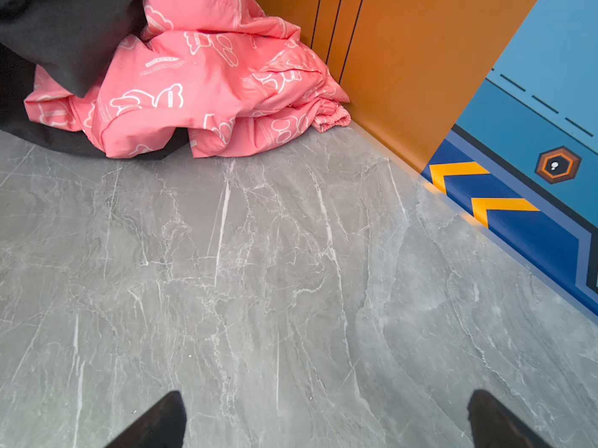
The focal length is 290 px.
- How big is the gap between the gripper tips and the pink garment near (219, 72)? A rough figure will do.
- 33 cm.
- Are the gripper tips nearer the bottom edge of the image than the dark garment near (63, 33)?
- Yes.
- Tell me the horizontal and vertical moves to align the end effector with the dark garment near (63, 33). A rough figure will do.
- Left 23 cm, up 13 cm.
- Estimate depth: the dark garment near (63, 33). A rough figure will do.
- 26 cm.
